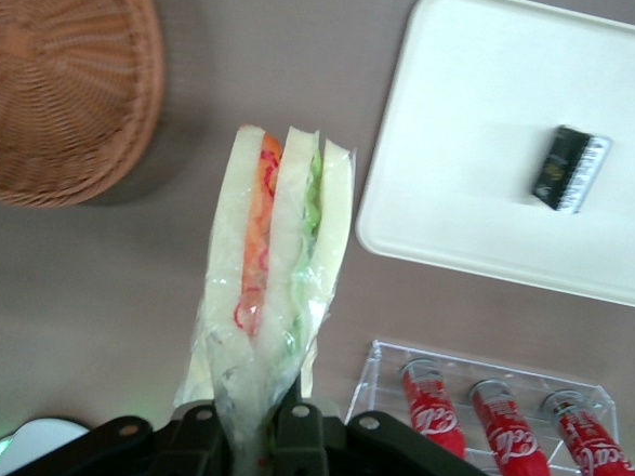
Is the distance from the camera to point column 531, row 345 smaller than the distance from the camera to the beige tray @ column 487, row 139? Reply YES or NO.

NO.

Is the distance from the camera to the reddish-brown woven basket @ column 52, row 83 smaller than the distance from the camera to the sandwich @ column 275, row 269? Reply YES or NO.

NO.

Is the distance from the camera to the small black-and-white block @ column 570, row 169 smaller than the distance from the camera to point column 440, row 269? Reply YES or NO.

YES.

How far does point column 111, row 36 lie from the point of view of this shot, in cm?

Around 39.1 centimeters.

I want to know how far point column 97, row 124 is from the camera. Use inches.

Around 16.7 inches.

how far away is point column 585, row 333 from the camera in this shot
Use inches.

Around 20.1 inches.

